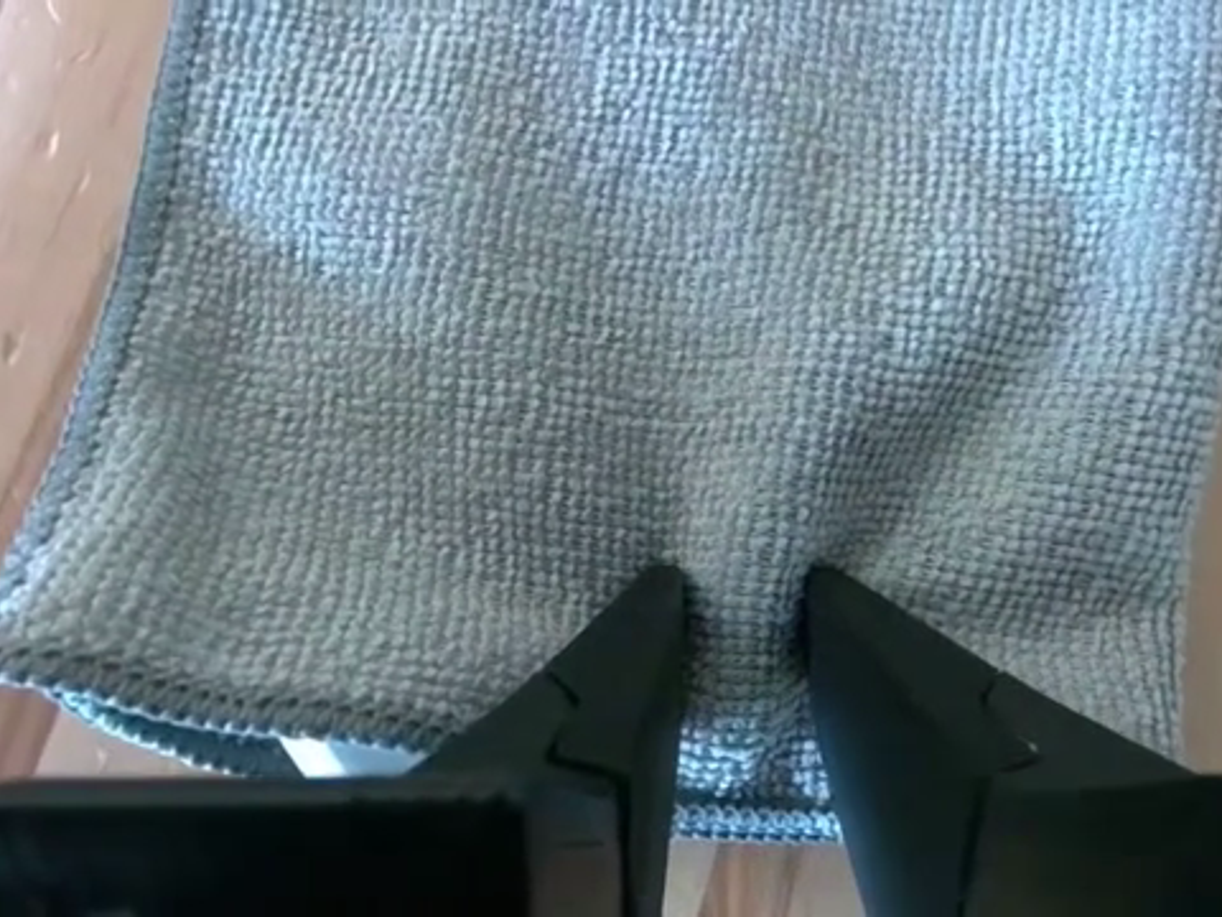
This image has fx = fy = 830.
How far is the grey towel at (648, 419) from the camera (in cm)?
10.3
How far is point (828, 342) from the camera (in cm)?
10.4
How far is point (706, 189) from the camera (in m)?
0.108
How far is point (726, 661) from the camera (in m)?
0.099
